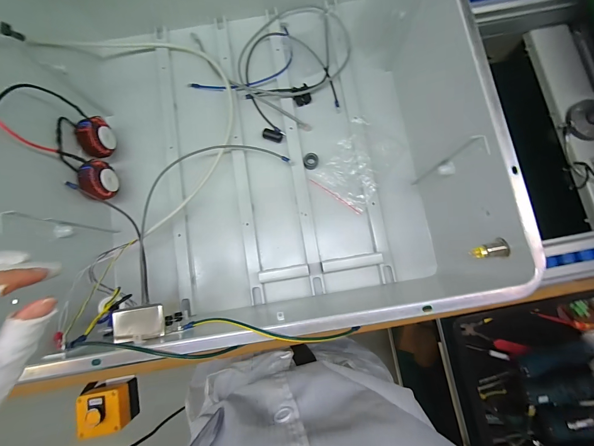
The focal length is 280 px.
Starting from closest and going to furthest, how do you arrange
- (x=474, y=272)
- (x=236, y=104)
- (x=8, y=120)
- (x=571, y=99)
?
(x=8, y=120), (x=474, y=272), (x=236, y=104), (x=571, y=99)

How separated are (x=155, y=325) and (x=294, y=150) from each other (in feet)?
1.24

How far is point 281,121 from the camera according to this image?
1.835 ft

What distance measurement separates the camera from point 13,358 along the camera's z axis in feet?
0.63

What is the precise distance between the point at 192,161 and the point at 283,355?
39.9 cm

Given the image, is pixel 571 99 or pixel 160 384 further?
pixel 571 99

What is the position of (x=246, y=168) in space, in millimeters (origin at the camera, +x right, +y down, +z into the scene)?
(-99, -106, 545)

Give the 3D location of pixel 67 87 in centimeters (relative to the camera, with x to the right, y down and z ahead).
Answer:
(-39.0, -23.0, 47.4)

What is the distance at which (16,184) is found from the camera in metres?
0.36

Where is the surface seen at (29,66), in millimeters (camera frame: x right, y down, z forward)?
(-395, -230, 410)

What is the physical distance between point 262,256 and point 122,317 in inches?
9.47

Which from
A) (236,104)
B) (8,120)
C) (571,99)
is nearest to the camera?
(8,120)

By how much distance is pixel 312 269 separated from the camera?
0.51 meters

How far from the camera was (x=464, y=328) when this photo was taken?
626mm

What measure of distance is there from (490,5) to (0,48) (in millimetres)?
974

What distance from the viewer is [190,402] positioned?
1.766 feet

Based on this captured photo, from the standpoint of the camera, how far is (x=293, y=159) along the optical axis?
54.1 cm

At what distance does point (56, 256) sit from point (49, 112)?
0.22 metres

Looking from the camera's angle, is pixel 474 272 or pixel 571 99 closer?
pixel 474 272

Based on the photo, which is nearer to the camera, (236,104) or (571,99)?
(236,104)

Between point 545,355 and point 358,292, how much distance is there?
1.470 feet

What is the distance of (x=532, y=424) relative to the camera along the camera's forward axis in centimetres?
57.6

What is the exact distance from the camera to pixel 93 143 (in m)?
0.48
